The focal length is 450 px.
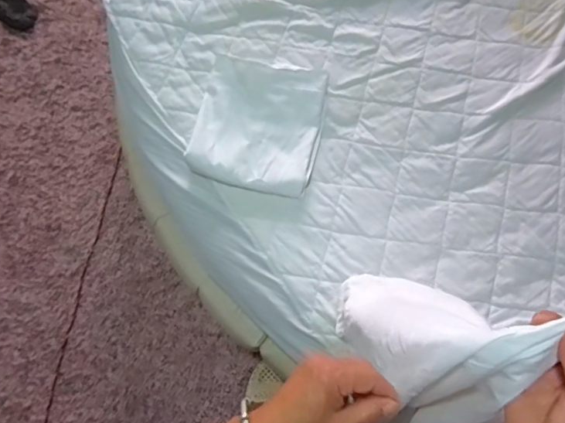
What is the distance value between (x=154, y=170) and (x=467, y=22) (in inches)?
29.87

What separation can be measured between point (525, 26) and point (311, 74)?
500 millimetres

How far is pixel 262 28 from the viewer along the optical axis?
3.199ft

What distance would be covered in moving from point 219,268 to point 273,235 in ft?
0.472

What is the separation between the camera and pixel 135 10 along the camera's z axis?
0.991m

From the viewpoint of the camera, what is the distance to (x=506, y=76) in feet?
3.007

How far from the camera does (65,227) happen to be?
143.8cm

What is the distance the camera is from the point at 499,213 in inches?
33.46

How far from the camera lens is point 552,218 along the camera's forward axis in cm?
83.7

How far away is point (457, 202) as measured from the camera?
34.15 inches

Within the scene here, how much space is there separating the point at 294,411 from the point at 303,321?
0.456 m

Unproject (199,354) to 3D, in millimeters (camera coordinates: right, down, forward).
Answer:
(-226, 395, 1322)

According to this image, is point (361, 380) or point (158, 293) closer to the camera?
point (361, 380)

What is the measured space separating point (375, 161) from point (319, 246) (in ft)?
0.677

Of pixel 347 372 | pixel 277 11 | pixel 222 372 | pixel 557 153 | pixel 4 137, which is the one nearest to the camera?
pixel 347 372

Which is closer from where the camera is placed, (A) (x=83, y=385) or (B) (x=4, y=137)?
(A) (x=83, y=385)

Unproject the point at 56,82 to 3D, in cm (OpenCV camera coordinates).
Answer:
(-72.4, -42.1, 152.6)

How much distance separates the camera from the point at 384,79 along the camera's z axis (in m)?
0.936

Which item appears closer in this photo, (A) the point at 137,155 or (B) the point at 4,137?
(A) the point at 137,155

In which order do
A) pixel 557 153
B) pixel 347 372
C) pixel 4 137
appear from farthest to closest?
pixel 4 137 > pixel 557 153 > pixel 347 372

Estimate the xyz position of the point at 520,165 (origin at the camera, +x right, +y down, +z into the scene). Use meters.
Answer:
(0.479, -0.093, 0.866)

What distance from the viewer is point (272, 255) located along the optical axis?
0.871m

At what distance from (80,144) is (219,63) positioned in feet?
2.503
